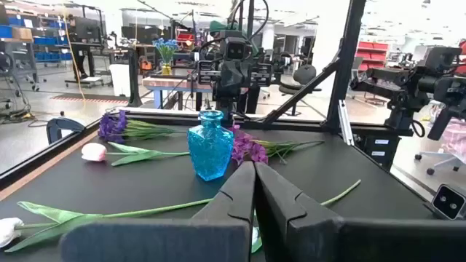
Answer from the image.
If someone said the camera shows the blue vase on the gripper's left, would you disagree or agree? agree
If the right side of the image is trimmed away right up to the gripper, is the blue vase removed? no
